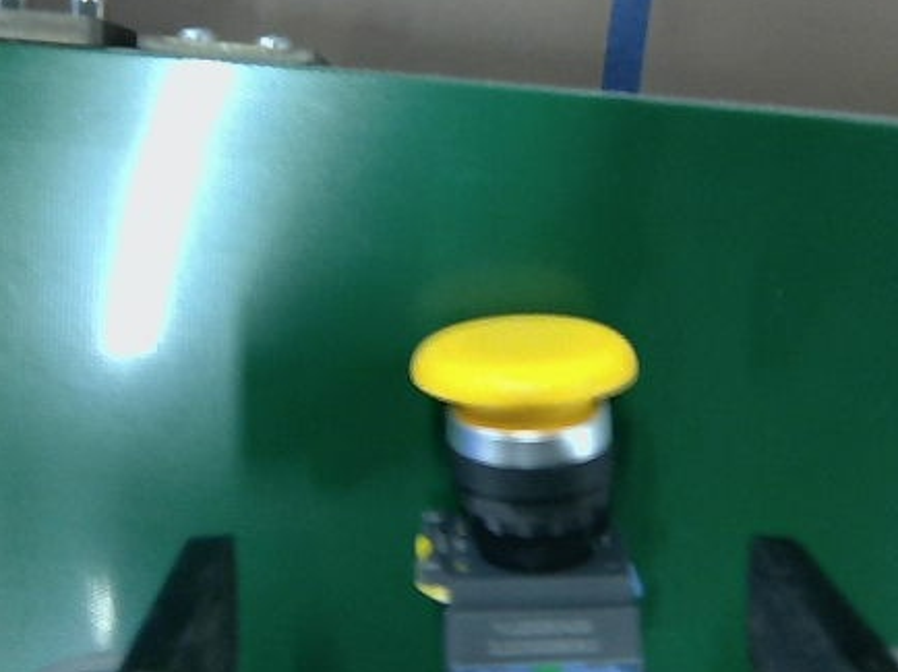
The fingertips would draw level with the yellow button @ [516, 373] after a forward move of 1.7 cm.
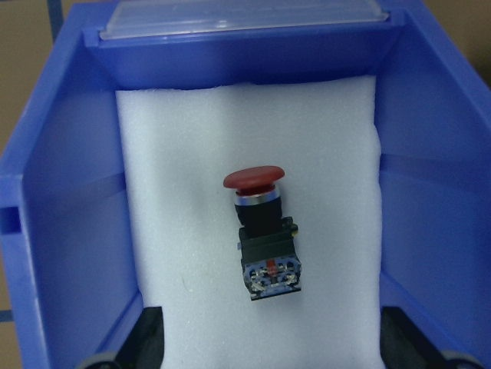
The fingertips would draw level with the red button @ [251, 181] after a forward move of 5.6 cm.
